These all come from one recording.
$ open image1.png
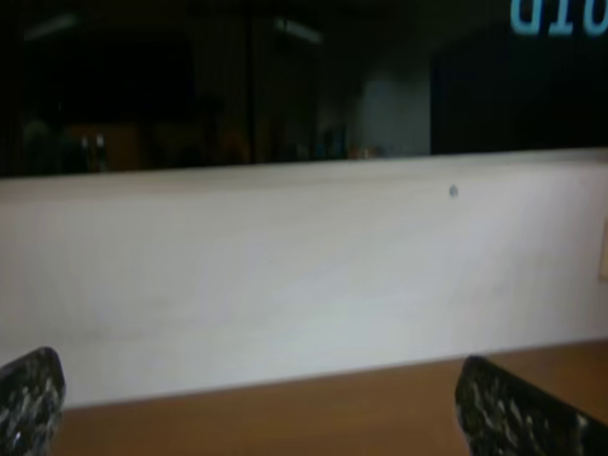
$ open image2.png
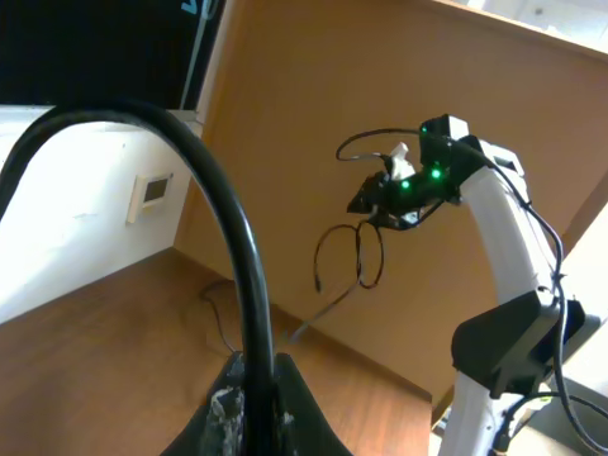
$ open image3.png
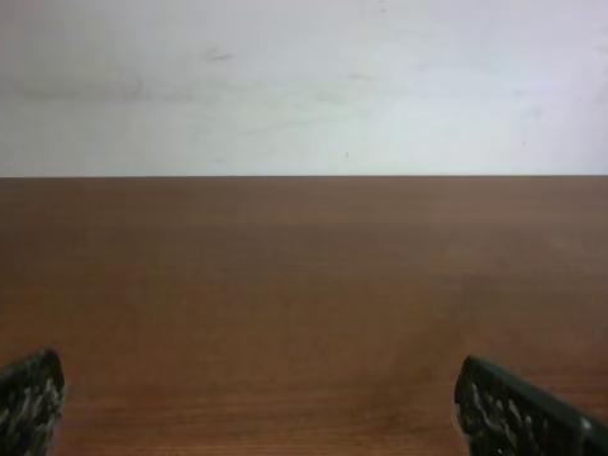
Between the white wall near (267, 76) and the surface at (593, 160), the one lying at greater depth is the surface at (593, 160).
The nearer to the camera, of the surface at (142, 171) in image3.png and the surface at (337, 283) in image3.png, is the surface at (337, 283) in image3.png.
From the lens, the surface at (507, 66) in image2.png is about 80.6 centimeters away.
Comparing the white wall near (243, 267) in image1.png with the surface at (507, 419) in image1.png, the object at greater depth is the white wall near (243, 267) in image1.png.
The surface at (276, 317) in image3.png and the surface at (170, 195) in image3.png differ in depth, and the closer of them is the surface at (276, 317) in image3.png.
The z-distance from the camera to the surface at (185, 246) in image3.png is 44.5 centimeters.
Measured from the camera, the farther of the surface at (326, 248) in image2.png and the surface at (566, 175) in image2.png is the surface at (326, 248) in image2.png.
